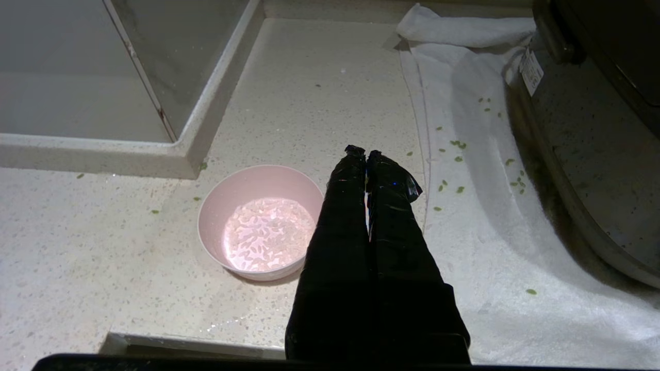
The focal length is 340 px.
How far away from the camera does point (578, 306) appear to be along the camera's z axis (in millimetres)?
306

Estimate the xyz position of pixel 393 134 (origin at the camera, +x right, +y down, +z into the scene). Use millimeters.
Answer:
(78, -79, 450)

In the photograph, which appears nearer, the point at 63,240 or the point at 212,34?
the point at 63,240

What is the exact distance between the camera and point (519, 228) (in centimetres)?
35.8

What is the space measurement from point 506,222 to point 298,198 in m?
0.23

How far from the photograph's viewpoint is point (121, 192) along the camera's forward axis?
38.1 centimetres

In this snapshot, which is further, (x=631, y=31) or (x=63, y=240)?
(x=63, y=240)

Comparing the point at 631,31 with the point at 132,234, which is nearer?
the point at 631,31

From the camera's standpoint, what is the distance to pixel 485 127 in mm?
451

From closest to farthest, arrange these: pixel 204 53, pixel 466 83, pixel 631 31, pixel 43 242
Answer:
pixel 631 31 < pixel 43 242 < pixel 204 53 < pixel 466 83

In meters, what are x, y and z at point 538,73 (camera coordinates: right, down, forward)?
(0.225, -0.133, 0.372)

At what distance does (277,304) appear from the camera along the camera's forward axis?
1.016 feet

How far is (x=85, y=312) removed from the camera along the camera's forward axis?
0.985 ft

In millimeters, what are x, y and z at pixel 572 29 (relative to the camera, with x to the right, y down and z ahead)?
(221, -153, 313)

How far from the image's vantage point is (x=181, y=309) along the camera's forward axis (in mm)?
305

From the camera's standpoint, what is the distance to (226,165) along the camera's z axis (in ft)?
1.34

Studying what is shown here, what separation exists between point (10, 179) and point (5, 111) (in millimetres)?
87

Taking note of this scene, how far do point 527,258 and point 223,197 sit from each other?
0.31 m

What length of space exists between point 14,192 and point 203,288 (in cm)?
26.5

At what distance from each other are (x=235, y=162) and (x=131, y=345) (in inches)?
8.51

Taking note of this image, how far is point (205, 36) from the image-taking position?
42.7 centimetres

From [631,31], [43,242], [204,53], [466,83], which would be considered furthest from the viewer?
[466,83]

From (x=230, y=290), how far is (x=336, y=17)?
53.9 cm
